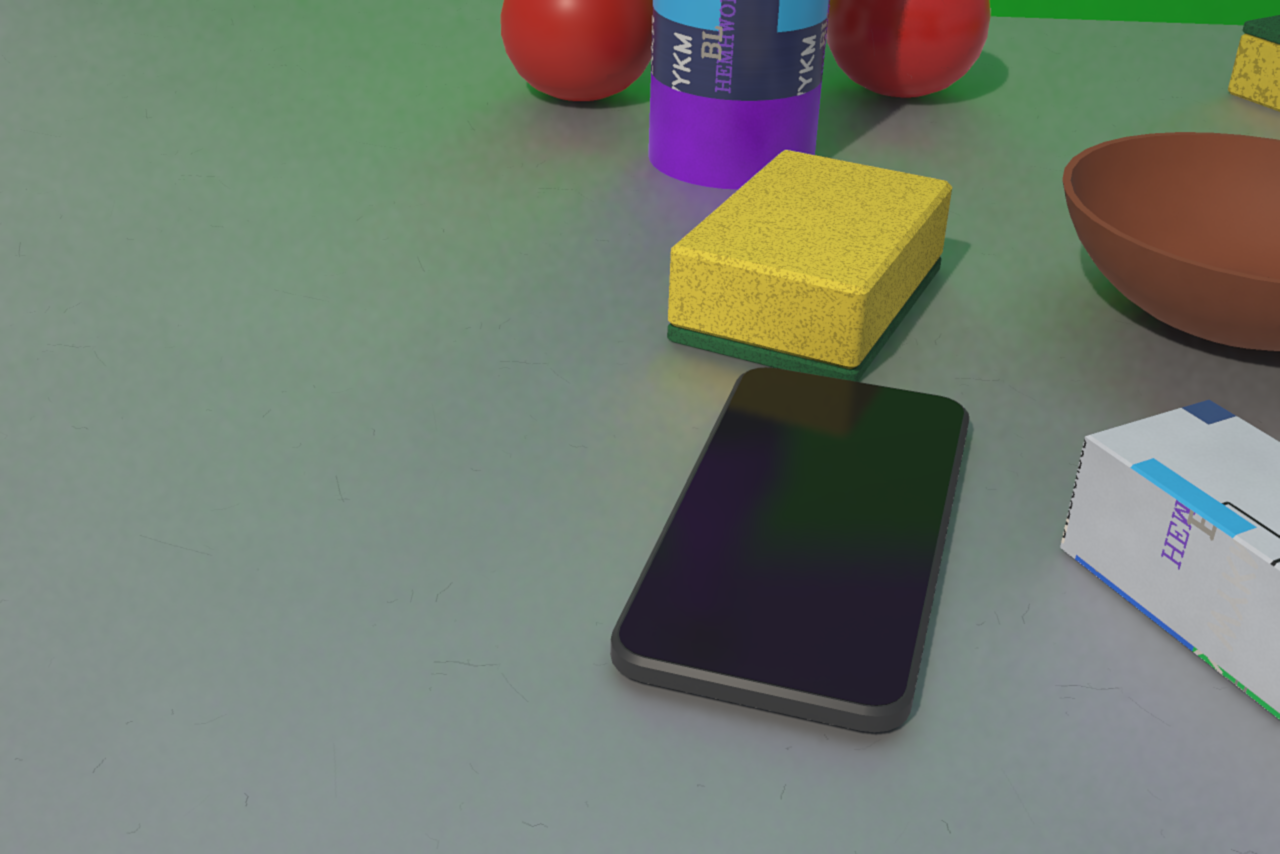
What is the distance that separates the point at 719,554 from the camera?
39.0 cm

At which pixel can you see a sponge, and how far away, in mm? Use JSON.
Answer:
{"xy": [808, 265], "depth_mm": 481}

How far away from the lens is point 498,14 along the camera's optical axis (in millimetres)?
852

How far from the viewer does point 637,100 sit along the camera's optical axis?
2.389 ft

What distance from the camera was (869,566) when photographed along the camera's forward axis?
38.7cm

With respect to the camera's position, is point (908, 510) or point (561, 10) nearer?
point (908, 510)

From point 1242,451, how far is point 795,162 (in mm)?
230

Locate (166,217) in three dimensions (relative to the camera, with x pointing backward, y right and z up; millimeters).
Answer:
(-589, -193, 85)

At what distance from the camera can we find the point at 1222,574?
1.172 ft

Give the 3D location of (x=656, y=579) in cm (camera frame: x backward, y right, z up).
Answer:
(-38.0, 0.4, -4.0)

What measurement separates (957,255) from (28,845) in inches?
15.98

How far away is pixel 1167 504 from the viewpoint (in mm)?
368

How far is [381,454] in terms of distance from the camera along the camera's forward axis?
1.451ft

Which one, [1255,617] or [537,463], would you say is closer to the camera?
[1255,617]

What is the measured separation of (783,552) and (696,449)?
0.07 meters

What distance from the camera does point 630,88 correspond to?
74.4 cm

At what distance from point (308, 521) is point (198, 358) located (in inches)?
4.27

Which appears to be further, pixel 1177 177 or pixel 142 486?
pixel 1177 177
